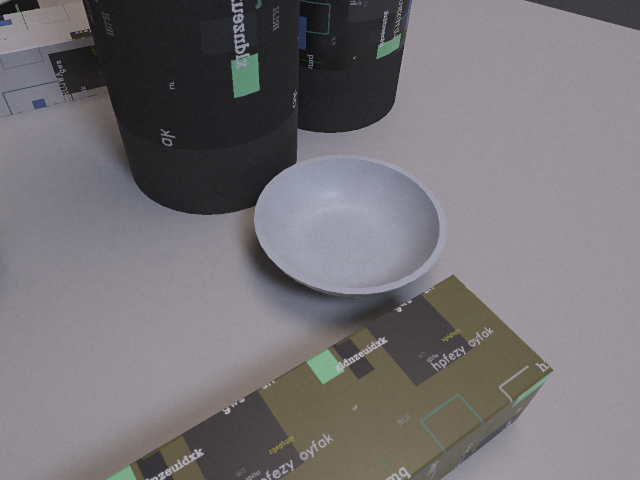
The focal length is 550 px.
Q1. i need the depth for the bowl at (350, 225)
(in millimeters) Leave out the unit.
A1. 259

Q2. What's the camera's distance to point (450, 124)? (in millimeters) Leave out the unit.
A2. 323

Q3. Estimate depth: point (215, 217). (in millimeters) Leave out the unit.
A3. 264

